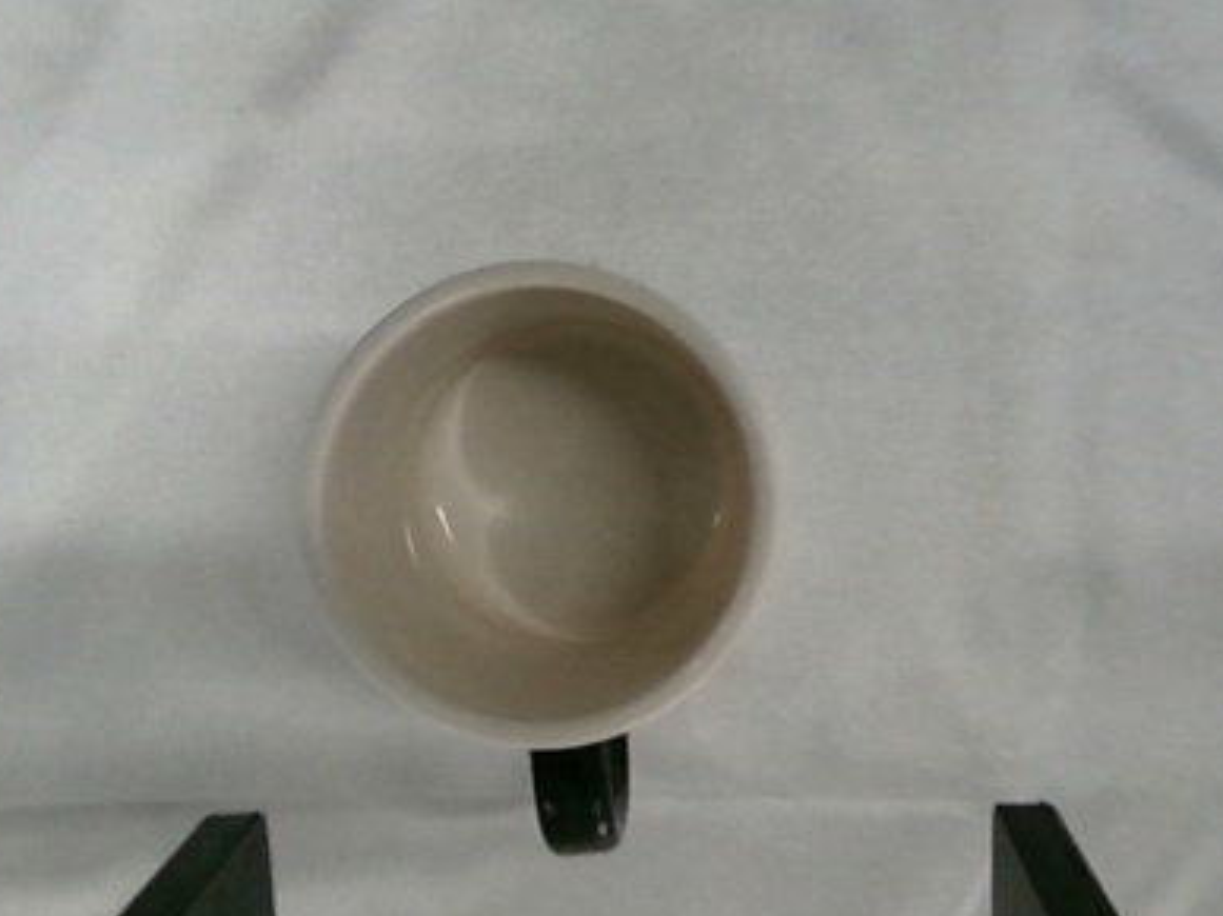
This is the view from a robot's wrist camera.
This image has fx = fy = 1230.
If the cup were picked up and set down at the cloth @ (x=1142, y=58), it would have traveled across the image to the right.
Vertical direction in the photo, the cup to the cloth @ (x=1142, y=58): up.
